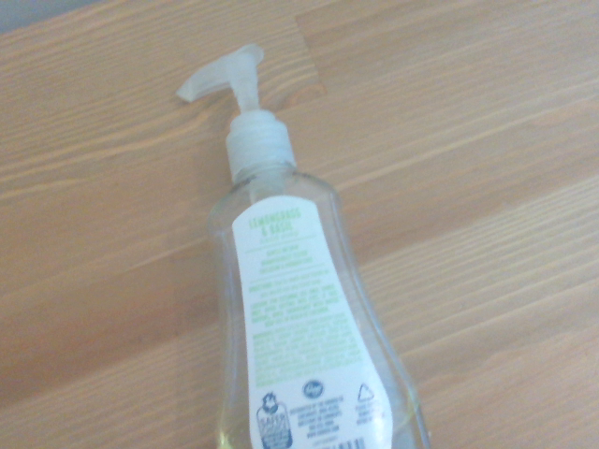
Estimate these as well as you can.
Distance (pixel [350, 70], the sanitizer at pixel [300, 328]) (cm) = 14
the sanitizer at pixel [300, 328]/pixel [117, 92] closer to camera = sanitizer at pixel [300, 328]
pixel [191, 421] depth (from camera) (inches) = 9
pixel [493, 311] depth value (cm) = 24
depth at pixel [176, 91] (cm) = 27
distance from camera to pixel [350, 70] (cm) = 27
